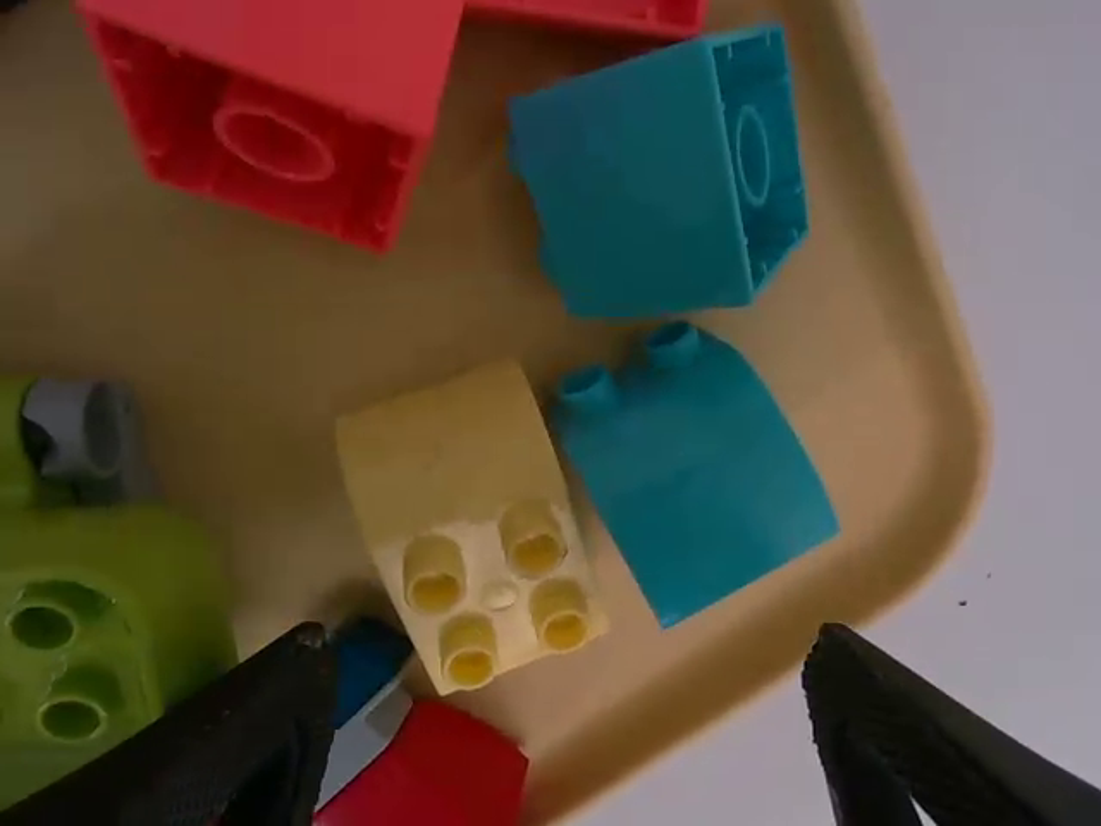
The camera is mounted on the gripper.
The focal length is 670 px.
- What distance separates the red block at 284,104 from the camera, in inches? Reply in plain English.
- The z-distance from the camera to the red block at 284,104 is 2.8 in.
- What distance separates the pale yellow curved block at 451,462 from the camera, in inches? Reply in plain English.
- The z-distance from the camera to the pale yellow curved block at 451,462 is 4.1 in.
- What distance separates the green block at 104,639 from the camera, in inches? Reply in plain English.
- The z-distance from the camera to the green block at 104,639 is 3.4 in.
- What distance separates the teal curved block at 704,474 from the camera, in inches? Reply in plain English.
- The z-distance from the camera to the teal curved block at 704,474 is 4.0 in.
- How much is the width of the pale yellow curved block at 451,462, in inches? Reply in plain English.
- The physical width of the pale yellow curved block at 451,462 comes out to 1.2 in.
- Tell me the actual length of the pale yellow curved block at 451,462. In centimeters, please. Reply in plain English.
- The length of the pale yellow curved block at 451,462 is about 5.0 cm.
